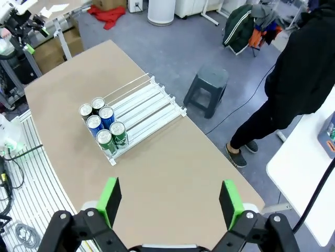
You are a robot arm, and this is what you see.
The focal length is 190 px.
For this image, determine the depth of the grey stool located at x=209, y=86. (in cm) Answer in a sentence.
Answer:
The grey stool located at x=209, y=86 appears at a camera distance of 154.2 cm.
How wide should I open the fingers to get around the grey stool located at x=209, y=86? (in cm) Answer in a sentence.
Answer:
The grey stool located at x=209, y=86 measures 29.7 cm across.
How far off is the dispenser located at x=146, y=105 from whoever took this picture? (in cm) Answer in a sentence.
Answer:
Judging by eye, the dispenser located at x=146, y=105 is 81.5 cm from the camera.
